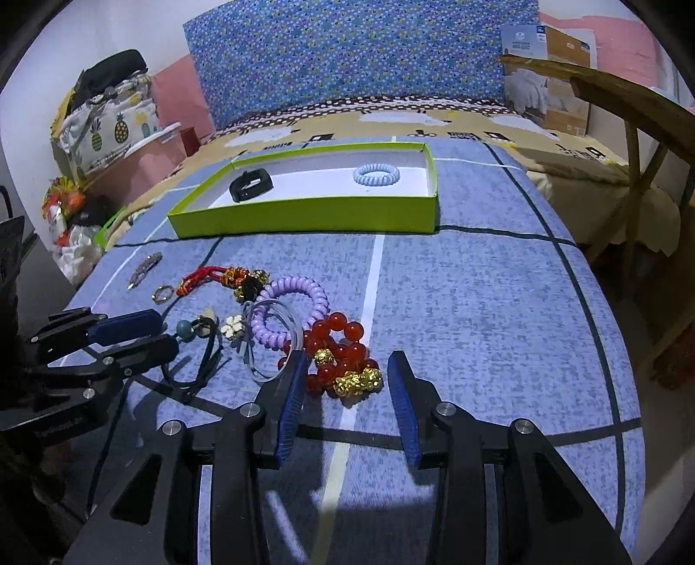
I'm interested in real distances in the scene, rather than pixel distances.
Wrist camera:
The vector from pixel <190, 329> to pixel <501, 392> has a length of 7.6 inches.
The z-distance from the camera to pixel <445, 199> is 9.3 inches.
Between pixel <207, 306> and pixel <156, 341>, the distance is 2.3 inches.
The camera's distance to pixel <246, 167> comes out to 13.4 inches.
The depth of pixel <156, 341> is 5.0 inches.
